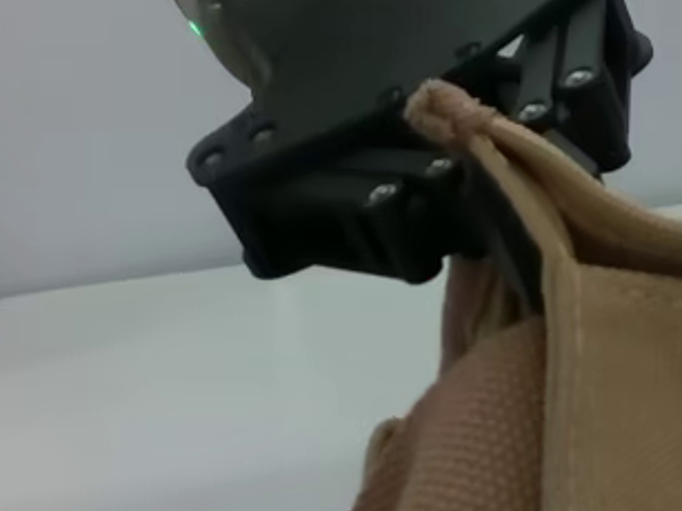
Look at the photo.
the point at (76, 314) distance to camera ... 33.1 inches
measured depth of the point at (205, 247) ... 35.2 inches
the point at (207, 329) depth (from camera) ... 31.8 inches
